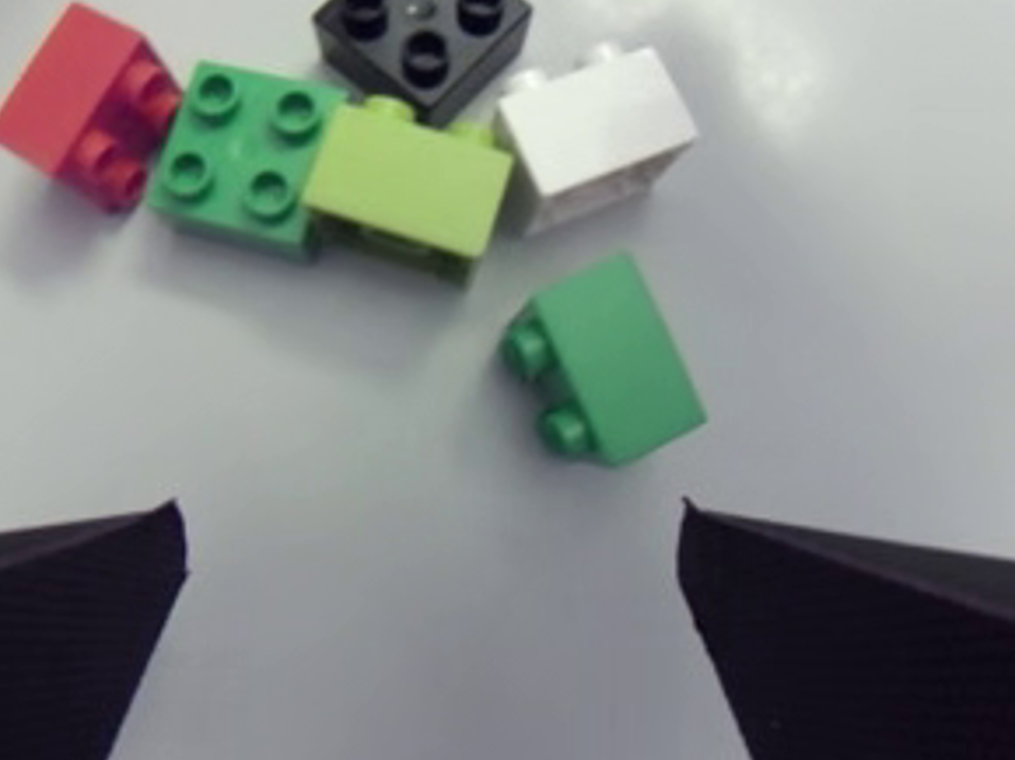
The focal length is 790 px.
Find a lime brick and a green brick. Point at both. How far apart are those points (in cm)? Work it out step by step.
Lime brick: at (404, 187), depth ≈ 13.0 cm
Green brick: at (589, 348), depth ≈ 12.7 cm
Offset in the image plane ≈ 4.0 cm
Depth offset = 13.0 - 12.7 = 0.3 cm
Total distance = sqrt(offset in the image plane^2 + depth offset^2) = sqrt(4.0^2 + 0.3^2) = 4.0 cm
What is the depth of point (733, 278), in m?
0.161
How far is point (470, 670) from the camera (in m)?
0.151
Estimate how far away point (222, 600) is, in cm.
15.2
